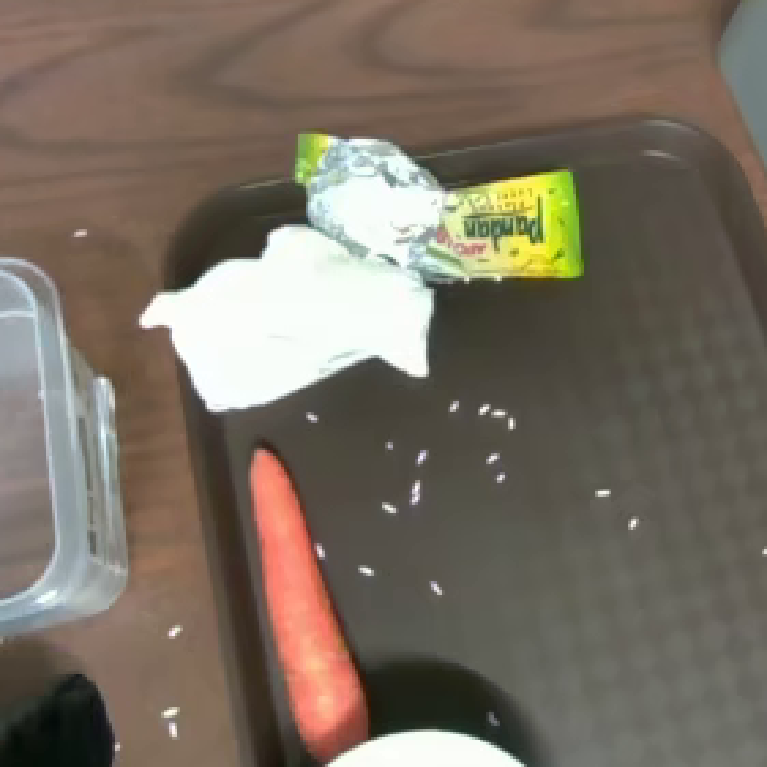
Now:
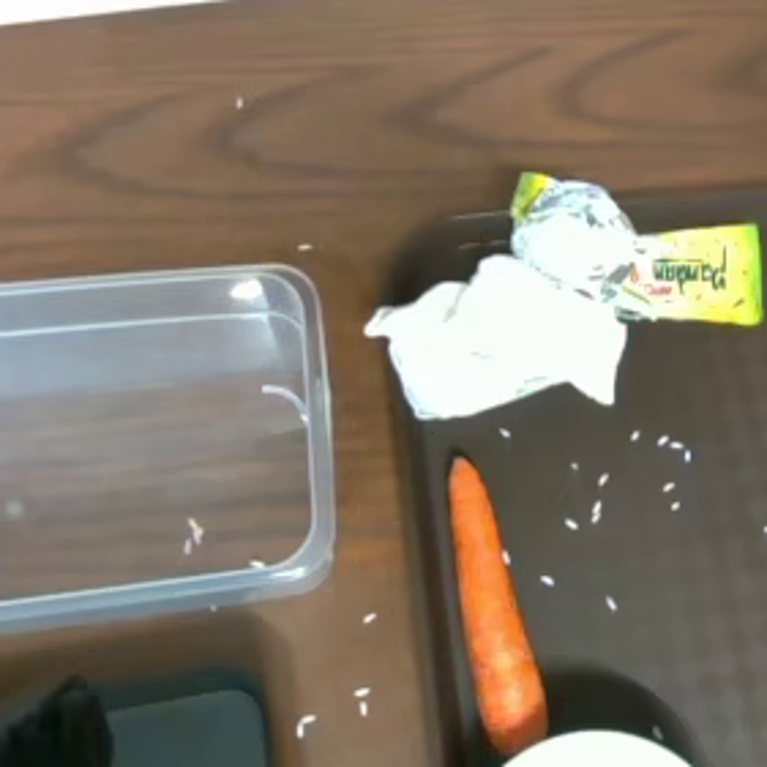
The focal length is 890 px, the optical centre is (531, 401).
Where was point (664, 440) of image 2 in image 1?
[486, 409]
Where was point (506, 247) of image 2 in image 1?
[302, 215]
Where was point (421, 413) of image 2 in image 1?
[213, 405]
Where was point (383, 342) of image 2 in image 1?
[164, 332]
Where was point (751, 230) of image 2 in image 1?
[566, 176]
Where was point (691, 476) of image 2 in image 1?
[517, 444]
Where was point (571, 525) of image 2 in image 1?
[389, 509]
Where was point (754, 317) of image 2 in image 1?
[575, 269]
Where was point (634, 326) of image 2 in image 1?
[444, 290]
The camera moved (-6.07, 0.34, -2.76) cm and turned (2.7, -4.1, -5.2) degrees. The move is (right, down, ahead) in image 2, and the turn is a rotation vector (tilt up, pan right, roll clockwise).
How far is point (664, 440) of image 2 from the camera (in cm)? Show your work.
Same point in image 1: (486, 409)
Lens distortion: small
Corrected for the turn = (486, 409) rotated by (-2.7, 4.1, 5.2) degrees = (547, 450)
Shift in x = 547 - 664 = -117 px
Pixels from centre = 547 - 531 = 16 px
Depth = (focal length * move right - pixels from centre * move ahead) / shift = (890 * (-6.07) - 16 * (-2.76)) / (-117) = (-5402.3 - (-44.16)) / (-117) = -5358.14 / (-117) = 45.8 cm
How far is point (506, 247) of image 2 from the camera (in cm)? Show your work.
Same point in image 1: (302, 215)
Lens distortion: small
Corrected for the turn = (302, 215) rotated by (-2.7, 4.1, 5.2) degrees = (386, 244)
Shift in x = 386 - 506 = -120 px
Pixels from centre = 386 - 531 = -145 px
Depth = (focal length * move right - pixels from centre * move ahead) / shift = (890 * (-6.07) - (-145) * (-2.76)) / (-120) = (-5402.3 - 400.2) / (-120) = -5802.5 / (-120) = 48.4 cm
